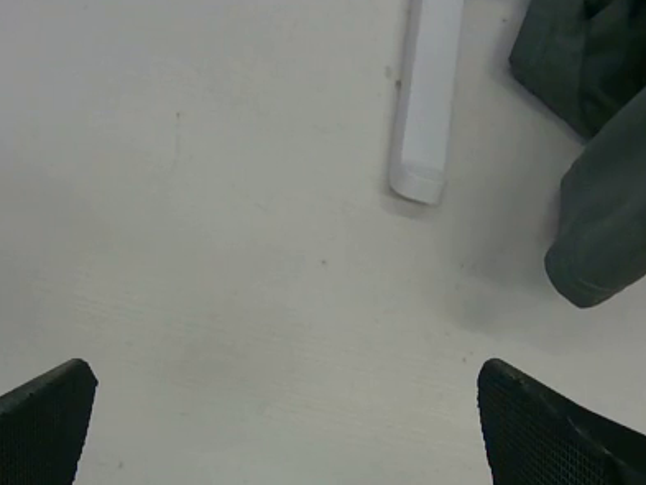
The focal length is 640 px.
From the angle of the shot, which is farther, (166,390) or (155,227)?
(155,227)

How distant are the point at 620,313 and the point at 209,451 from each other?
273 millimetres

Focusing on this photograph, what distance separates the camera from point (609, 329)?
407 mm

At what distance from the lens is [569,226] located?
33.7 cm

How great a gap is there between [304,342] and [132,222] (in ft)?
0.395

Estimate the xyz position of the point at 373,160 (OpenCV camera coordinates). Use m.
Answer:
(0.032, -0.051, 0.410)

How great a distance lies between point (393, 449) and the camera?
1.170 ft

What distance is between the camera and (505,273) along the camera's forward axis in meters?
0.405

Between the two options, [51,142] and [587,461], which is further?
[51,142]

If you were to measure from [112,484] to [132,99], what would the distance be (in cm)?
22.2

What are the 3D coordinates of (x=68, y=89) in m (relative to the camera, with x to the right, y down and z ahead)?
(-0.151, -0.090, 0.384)

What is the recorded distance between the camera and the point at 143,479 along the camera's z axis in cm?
32.6

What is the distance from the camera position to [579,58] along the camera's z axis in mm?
420

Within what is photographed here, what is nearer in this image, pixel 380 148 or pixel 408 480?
pixel 408 480

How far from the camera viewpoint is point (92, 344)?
0.342 metres

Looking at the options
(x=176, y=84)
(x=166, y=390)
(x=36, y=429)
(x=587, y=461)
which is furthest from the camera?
(x=176, y=84)

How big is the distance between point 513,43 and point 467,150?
75 mm

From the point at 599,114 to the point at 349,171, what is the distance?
0.170 meters

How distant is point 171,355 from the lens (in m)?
0.349

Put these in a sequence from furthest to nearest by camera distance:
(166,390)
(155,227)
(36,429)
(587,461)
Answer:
(155,227)
(166,390)
(36,429)
(587,461)

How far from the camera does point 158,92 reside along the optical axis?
1.295 feet

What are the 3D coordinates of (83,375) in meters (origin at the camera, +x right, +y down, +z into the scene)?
(-0.054, 0.030, 0.141)

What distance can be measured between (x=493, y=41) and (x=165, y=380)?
31.6cm
